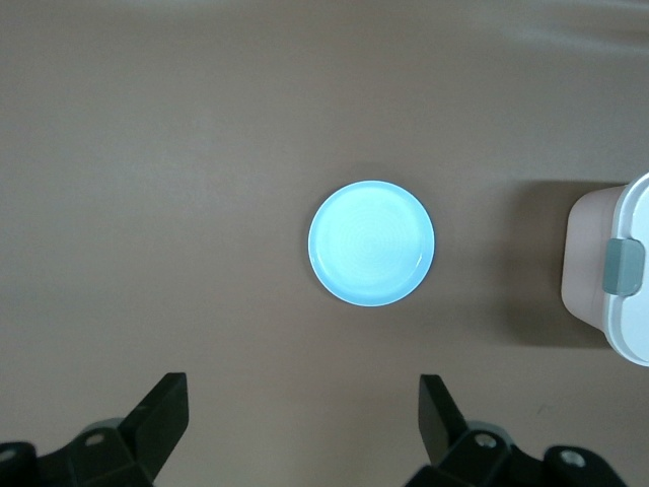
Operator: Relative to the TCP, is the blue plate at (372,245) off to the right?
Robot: Yes
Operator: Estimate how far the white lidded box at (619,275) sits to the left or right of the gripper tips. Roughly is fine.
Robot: The lateral offset of the white lidded box from the gripper fingertips is 0.35 metres to the right.
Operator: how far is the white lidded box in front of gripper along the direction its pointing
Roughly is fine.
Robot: Projected onto the approach axis, the distance from the fingertips to the white lidded box comes to 0.29 metres.
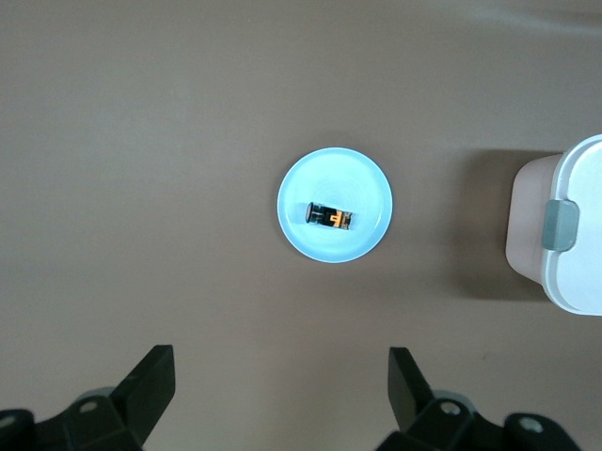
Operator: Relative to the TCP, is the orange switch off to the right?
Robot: Yes
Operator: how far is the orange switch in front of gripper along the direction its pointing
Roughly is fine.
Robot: Projected onto the approach axis, the distance from the fingertips to the orange switch comes to 0.41 metres.
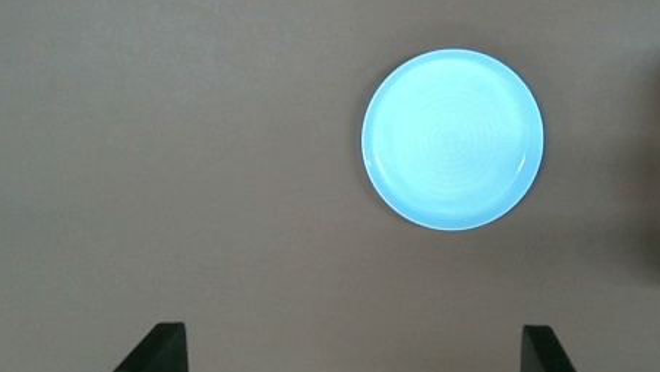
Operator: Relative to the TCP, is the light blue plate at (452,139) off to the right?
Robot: Yes
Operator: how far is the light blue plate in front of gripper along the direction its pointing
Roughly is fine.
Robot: Projected onto the approach axis, the distance from the fingertips to the light blue plate comes to 0.43 metres.
